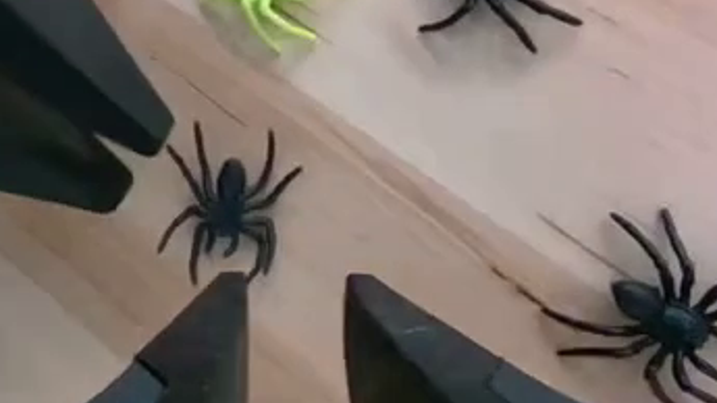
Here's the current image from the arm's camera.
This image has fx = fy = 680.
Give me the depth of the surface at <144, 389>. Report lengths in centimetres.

6.6

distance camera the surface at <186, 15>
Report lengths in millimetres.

142

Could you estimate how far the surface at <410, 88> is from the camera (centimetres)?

13.0

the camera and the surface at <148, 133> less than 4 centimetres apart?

No.

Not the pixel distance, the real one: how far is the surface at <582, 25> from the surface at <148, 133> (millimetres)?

76

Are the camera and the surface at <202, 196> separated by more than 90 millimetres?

Yes.

